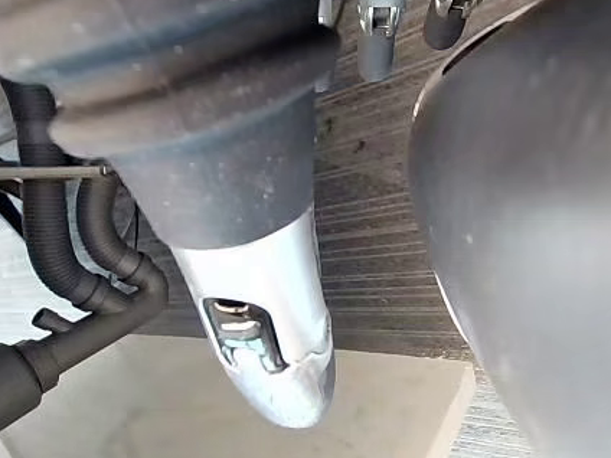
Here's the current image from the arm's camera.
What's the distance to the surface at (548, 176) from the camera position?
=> That's 9.8 cm.
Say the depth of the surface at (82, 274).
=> Somewhere near 67.4 cm.
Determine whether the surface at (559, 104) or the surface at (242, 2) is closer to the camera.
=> The surface at (242, 2) is closer.
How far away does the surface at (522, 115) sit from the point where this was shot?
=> Maybe 10.6 cm.
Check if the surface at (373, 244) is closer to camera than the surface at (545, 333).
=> No.
